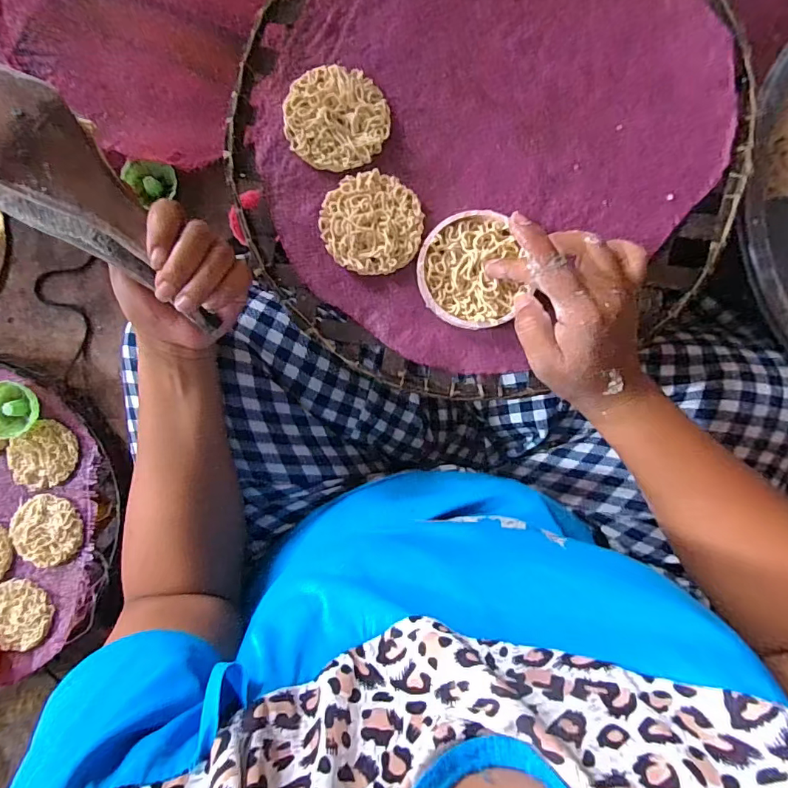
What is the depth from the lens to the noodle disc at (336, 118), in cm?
35.6
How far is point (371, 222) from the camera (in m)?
0.354
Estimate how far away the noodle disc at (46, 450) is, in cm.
53.5
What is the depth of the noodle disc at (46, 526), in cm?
53.0
